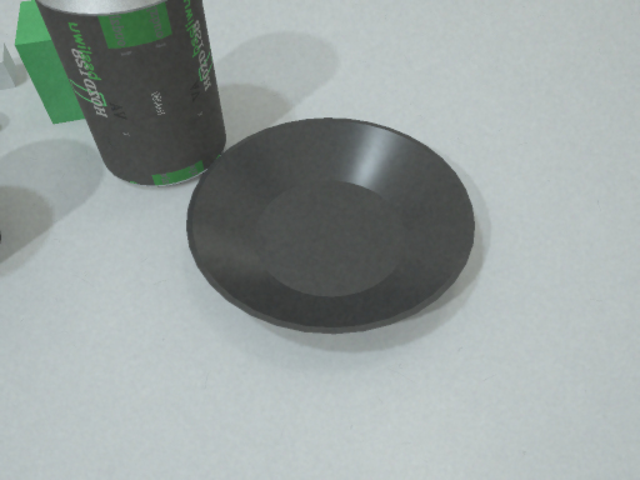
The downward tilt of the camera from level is 51 degrees.
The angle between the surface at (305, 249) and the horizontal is 0 degrees.
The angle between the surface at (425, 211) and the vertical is 54 degrees.
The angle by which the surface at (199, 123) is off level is 90 degrees.
